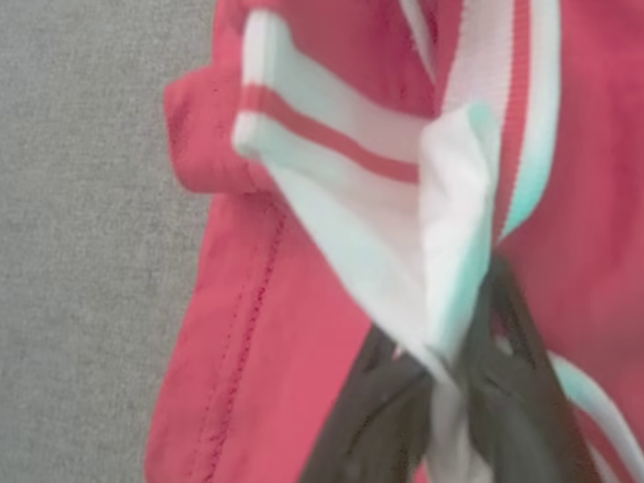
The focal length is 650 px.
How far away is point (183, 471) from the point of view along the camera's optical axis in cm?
17.1

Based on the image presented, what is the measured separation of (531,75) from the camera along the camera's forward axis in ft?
0.29

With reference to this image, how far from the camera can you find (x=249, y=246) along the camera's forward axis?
0.17 m

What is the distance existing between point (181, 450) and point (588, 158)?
4.78 inches

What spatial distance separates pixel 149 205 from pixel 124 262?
0.058ft

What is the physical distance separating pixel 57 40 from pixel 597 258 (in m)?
0.20

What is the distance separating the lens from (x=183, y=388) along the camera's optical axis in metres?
0.17

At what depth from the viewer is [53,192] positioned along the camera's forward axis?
0.730 ft

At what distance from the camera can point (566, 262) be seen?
0.395ft

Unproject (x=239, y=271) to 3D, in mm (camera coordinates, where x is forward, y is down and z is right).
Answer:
(172, 8, -20)

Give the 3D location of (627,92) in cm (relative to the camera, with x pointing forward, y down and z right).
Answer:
(12.8, -3.1, 6.4)

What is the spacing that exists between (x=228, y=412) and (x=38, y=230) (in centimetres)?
9.7

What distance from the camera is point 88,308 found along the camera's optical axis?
0.669 ft

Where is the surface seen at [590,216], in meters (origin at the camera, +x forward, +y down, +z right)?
(0.123, -0.005, 0.053)

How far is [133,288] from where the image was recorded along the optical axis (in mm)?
197

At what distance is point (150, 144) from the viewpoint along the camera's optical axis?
20.5 cm
